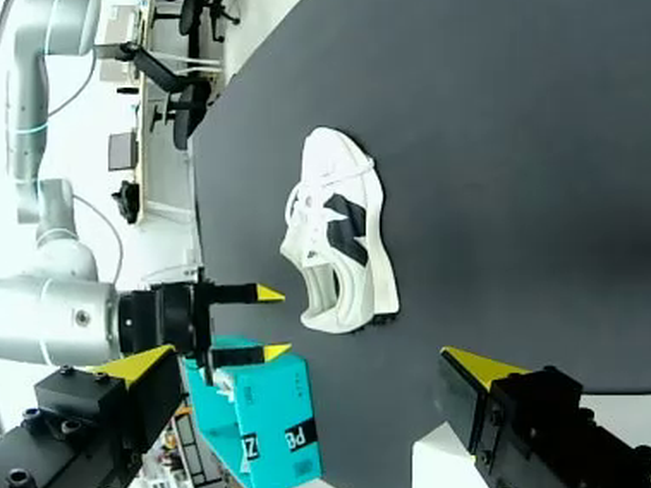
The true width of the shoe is 124 mm.
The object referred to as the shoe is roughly 279 mm long.
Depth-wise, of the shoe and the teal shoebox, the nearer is the shoe.
